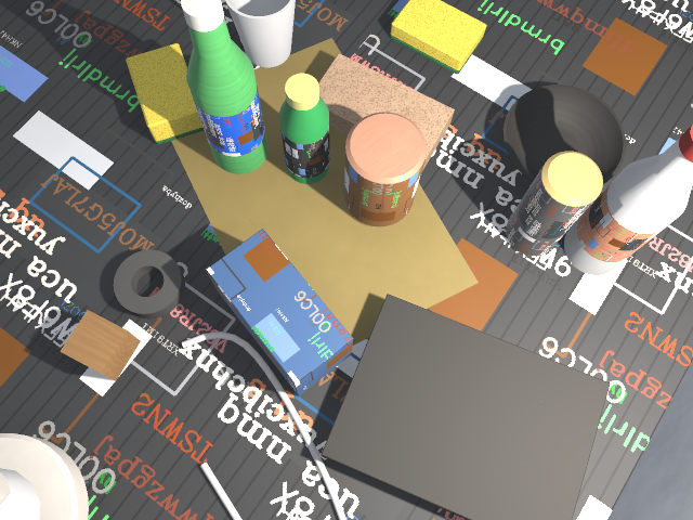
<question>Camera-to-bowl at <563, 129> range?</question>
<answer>735 mm</answer>
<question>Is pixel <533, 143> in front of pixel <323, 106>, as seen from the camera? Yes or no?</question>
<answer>no</answer>
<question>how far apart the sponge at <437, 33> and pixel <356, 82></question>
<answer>115 mm</answer>
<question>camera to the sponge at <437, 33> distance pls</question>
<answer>746 mm</answer>
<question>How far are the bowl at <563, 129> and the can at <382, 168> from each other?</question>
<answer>257 mm</answer>
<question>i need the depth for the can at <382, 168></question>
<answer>596 mm</answer>
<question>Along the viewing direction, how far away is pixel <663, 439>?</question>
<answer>952 mm</answer>
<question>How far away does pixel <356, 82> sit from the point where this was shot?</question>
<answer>717 mm</answer>
